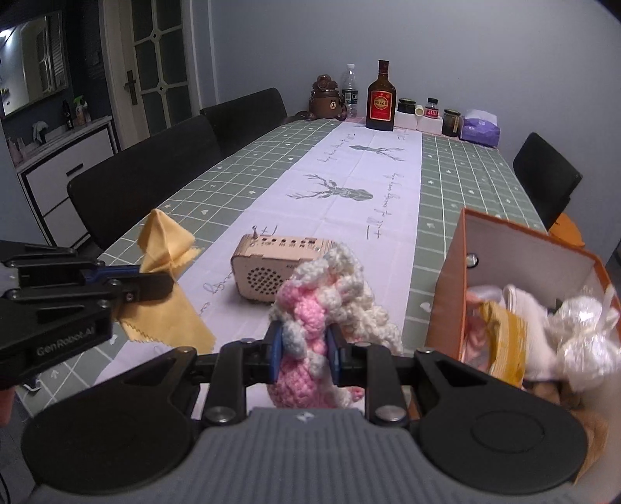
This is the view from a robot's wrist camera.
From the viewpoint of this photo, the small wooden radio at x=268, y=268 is 30.6cm away.
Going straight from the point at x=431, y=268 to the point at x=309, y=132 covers 66.6cm.
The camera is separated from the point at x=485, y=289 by 27.7cm.
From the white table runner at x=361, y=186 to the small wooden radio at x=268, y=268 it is 34.6cm.
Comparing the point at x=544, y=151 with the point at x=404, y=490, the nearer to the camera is the point at x=404, y=490.
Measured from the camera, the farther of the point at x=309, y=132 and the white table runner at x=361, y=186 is the point at x=309, y=132.
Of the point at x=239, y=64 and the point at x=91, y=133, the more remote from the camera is the point at x=91, y=133.
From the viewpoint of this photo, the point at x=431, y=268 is 38.5cm away.
